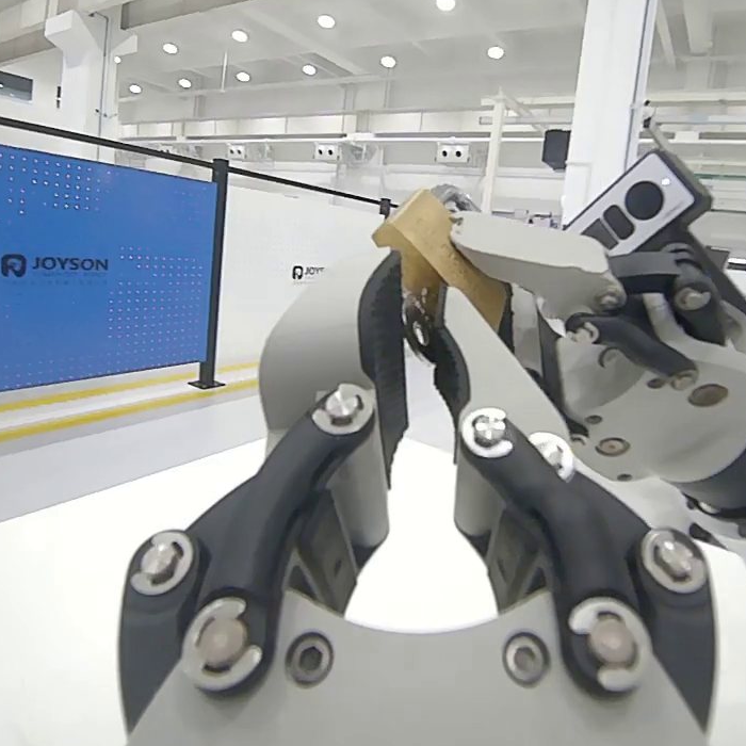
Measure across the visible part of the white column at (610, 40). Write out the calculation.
Physical span ≈ 76.9 cm
Edges: (583, 38), (651, 44)
Span in pixels = sqrt((651 - 583)^2 + (44 - 38)^2) = 68 px
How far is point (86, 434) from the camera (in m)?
1.84
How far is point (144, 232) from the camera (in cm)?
222.2
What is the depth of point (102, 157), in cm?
224.2
